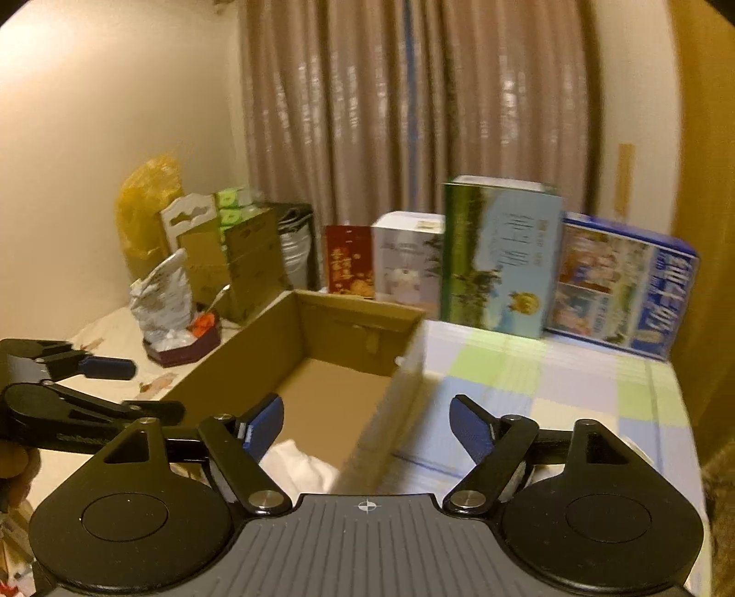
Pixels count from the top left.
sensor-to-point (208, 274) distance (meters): 1.2
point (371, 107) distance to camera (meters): 1.4
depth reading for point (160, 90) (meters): 1.2
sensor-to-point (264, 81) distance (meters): 1.5
